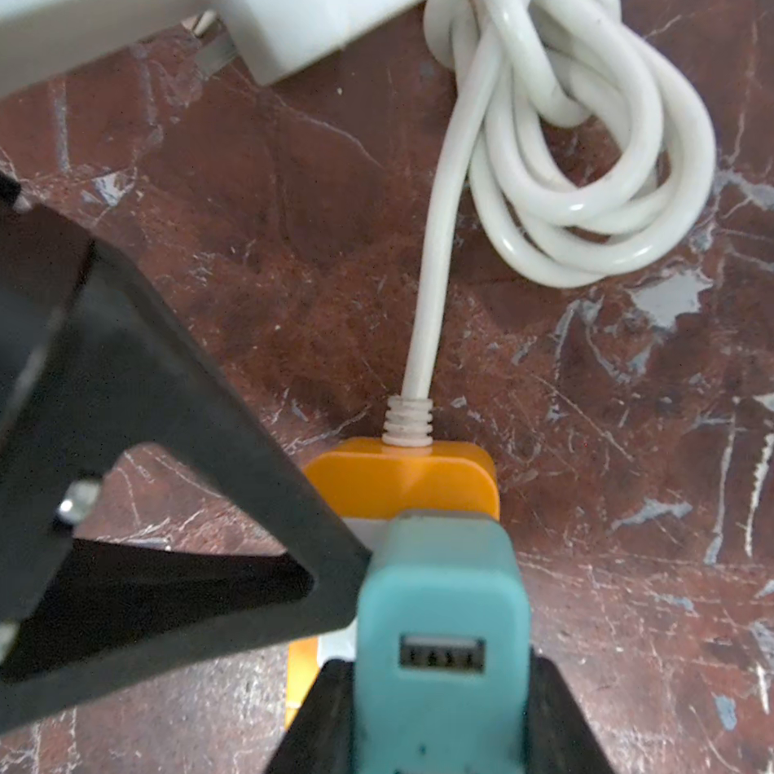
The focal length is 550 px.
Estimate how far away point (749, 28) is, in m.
0.157
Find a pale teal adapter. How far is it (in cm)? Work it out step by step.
Location: (442, 666)
Edge pixels: (355, 680), (527, 685)
Size in the image = √((527 − 355)² + (685 − 680)²) = 172 px
Actual size ≈ 2.5 cm
Distance from the camera = focal length × actual size ÷ size in the image = 550 × 2.5 ÷ 172 = 8.0 cm
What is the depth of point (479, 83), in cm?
12.7
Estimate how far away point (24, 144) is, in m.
0.179
